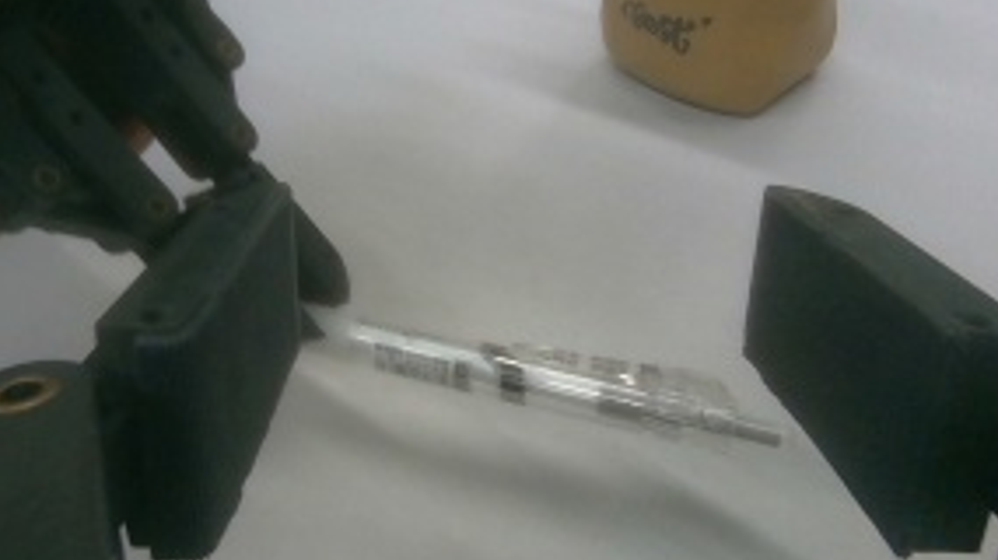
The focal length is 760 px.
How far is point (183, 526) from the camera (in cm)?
7.0
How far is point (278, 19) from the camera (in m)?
0.392
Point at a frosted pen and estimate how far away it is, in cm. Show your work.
Position in the image: (670, 400)
Edge pixels: (544, 408), (554, 350)
Apparent size = sqrt((554 - 544)^2 + (408 - 350)^2) = 59 px
True size: about 1.3 cm
Depth = focal length * true size / apparent size = 760 * 1.3 / 59 = 16.7 cm
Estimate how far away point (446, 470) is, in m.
0.186
